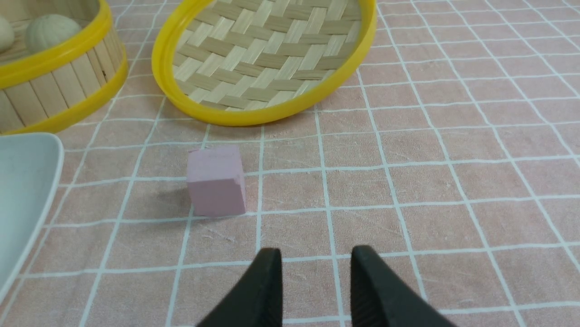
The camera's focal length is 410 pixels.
Query: From where this photo was taken, how far away is the point at x=183, y=119? Answer in cm. Roughly is fine. Format: JSON
Result: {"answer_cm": 37}
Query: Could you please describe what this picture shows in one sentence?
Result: A gripper's two dark fingers reach over a pinkish tile-patterned surface holding a small pink cube, a yellow-rimmed woven lid, a yellow-rimmed basket with pale round items in it, and a pale dish at the left edge.
Query: What depth does the camera see the shallow woven bamboo lid at x=265, y=54 at? Answer in cm. Roughly is fine. Format: JSON
Result: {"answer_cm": 41}
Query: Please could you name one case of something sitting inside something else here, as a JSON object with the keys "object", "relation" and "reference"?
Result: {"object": "pale round items", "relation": "in", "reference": "yellow-rimmed basket"}
Query: Depth of the point at x=306, y=267 from the viewer? Answer in cm. Roughly is fine. Format: JSON
Result: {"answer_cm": 25}
Query: Let me know the depth of the small pink cube at x=216, y=181. Answer in cm. Roughly is fine. Format: JSON
Result: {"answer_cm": 26}
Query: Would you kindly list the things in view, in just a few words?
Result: Pink cube, woven lid, basket with pale round items, pale dish, gripper fingers
